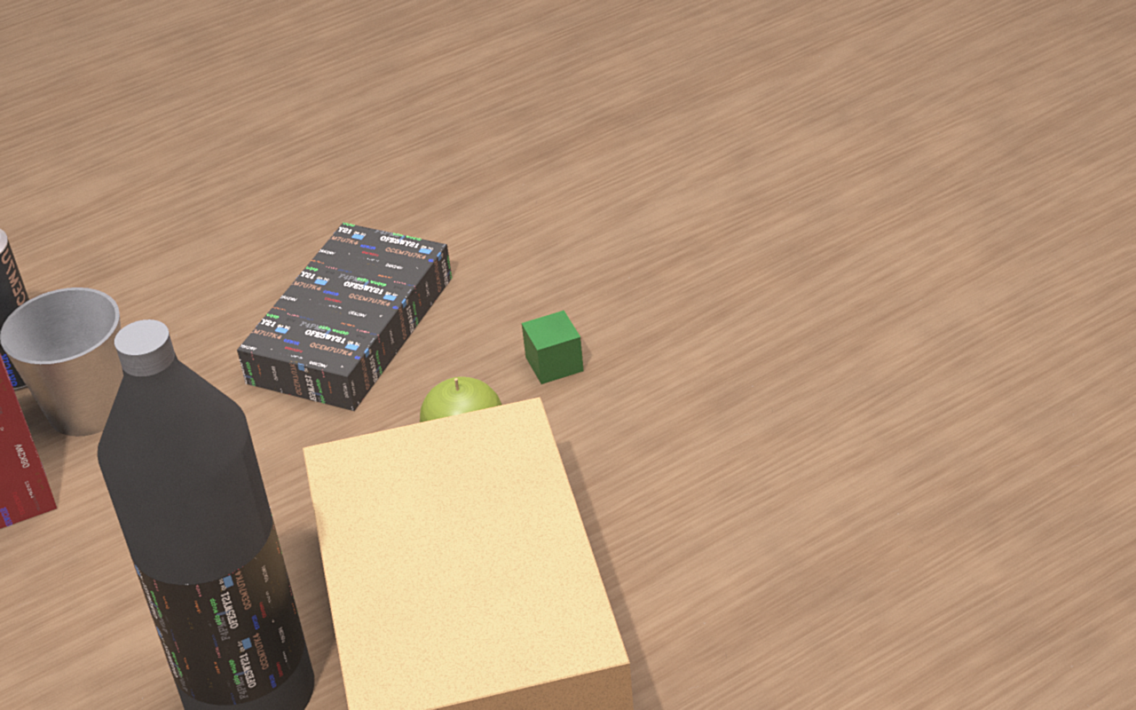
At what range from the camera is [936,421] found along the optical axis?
4.359 feet

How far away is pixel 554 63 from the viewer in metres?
1.748

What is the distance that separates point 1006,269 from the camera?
145.7cm

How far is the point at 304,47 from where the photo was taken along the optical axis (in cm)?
180.7

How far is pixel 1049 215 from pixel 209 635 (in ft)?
2.668

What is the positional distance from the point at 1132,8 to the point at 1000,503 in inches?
27.76

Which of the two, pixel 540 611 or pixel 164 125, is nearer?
pixel 540 611

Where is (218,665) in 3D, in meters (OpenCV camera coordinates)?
(-0.217, 0.193, 1.099)

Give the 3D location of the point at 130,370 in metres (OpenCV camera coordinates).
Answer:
(-0.242, 0.009, 0.979)

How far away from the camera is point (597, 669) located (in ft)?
3.519

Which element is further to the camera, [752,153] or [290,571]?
[752,153]

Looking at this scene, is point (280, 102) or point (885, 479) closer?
point (885, 479)

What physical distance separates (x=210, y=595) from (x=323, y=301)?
1.371 feet

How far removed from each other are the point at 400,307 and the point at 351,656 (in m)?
0.396

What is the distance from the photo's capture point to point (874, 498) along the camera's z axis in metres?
1.274

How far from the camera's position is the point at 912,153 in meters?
1.589

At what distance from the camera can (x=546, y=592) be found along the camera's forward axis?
1122 millimetres
